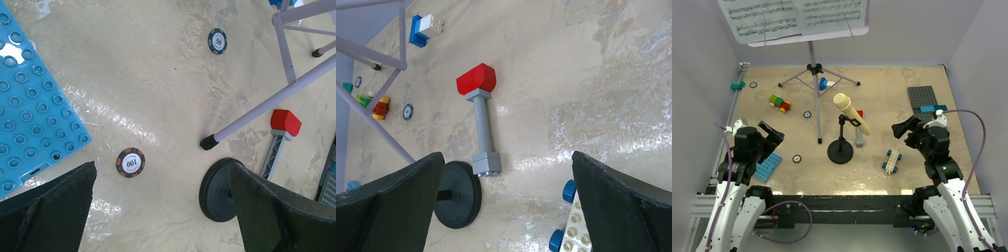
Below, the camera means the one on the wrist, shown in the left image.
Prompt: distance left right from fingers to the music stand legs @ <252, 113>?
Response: Right by 11.8 centimeters

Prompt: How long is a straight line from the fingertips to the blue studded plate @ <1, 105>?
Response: 16.3 centimeters

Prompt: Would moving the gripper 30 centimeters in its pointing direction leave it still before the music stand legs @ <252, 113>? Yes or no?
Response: No

